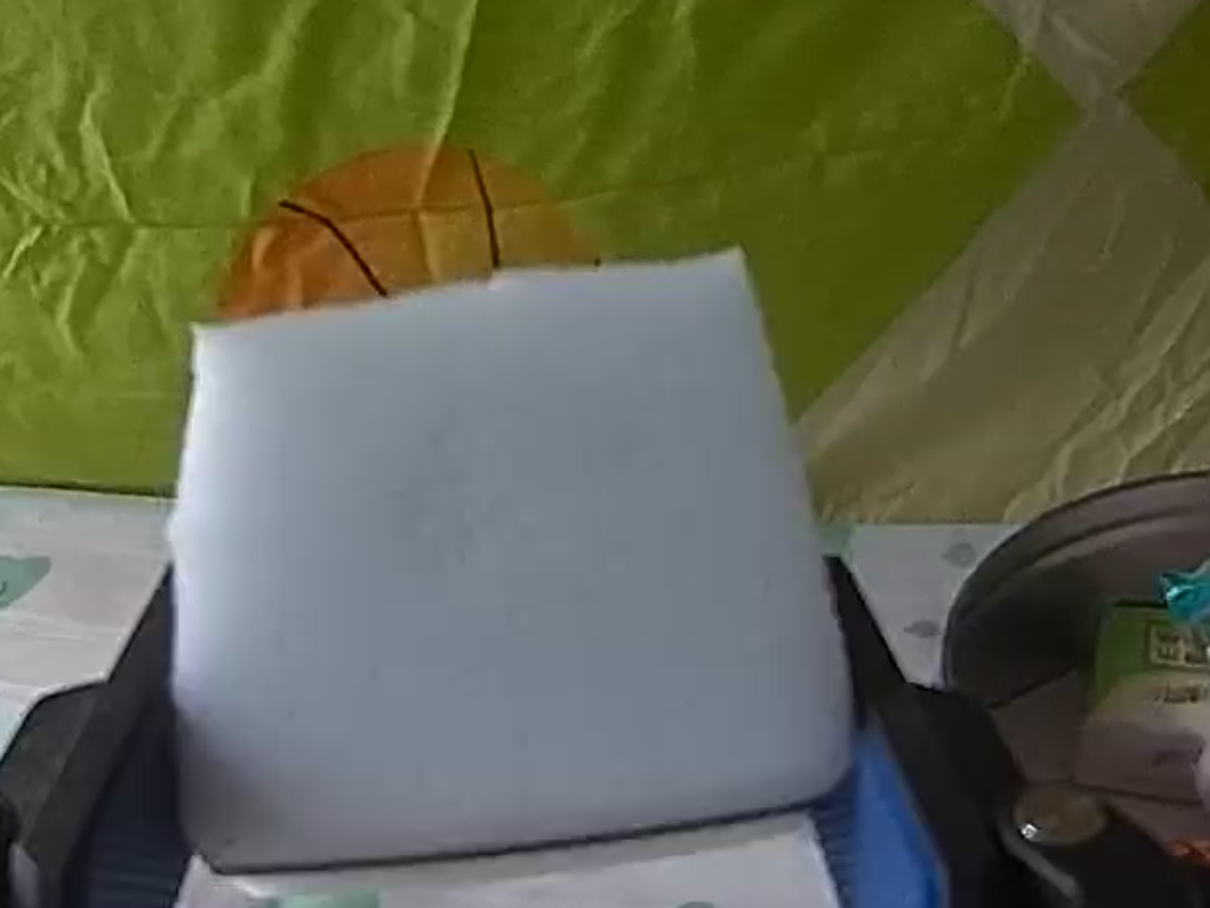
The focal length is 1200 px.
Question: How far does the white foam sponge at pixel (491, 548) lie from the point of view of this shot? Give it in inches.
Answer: That's 4.0 in.

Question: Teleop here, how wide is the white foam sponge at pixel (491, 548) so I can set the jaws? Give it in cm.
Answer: About 5.7 cm, judging by the image.

